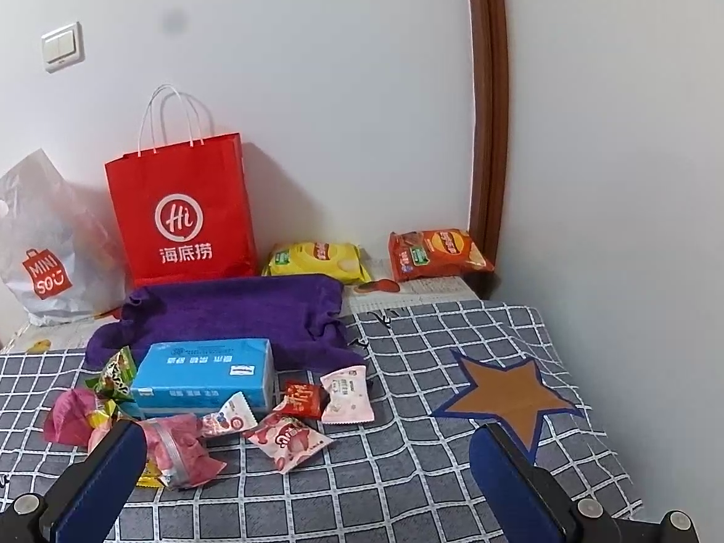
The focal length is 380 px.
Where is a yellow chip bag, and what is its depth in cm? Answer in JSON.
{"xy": [337, 261], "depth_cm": 67.0}
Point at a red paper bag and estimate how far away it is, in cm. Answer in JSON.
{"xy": [179, 197], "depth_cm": 56.7}
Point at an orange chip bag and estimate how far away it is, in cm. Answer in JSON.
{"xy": [432, 253], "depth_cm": 67.7}
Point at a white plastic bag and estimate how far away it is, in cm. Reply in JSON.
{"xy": [59, 261], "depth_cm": 55.3}
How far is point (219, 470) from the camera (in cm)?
33.2
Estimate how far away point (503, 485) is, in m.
0.083
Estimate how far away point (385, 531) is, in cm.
28.1
